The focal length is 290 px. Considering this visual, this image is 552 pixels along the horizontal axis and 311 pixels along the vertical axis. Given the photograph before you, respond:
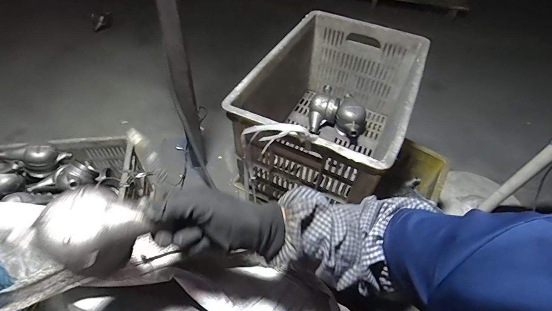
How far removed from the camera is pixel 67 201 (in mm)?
295

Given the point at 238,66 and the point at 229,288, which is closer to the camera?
the point at 229,288

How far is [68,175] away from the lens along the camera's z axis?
0.766 m

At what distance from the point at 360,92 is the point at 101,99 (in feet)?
4.449

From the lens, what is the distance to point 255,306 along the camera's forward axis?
0.422 metres

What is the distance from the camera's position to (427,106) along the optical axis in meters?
1.634

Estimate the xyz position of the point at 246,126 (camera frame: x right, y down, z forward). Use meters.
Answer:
(-0.056, -0.055, 0.555)

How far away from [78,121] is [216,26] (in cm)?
88.5

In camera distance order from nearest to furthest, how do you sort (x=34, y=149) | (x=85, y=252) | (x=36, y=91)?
(x=85, y=252) → (x=34, y=149) → (x=36, y=91)

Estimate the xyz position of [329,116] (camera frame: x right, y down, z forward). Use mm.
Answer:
(158, -114, 866)

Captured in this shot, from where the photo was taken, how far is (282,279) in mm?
474

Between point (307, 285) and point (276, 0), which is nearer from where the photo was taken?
point (307, 285)

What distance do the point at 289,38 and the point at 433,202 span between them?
21.73 inches

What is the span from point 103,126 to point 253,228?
4.373 ft

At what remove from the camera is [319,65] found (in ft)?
3.047

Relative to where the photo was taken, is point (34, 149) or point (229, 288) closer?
point (229, 288)

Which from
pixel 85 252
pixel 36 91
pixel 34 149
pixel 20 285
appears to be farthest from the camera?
pixel 36 91

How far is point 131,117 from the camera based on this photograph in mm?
1397

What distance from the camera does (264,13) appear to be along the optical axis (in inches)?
71.08

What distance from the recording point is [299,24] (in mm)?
759

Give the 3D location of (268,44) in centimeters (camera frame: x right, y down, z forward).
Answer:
(-4.4, -67.2, 177.1)

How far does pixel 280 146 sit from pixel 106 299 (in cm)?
36.9

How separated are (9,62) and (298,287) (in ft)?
6.860
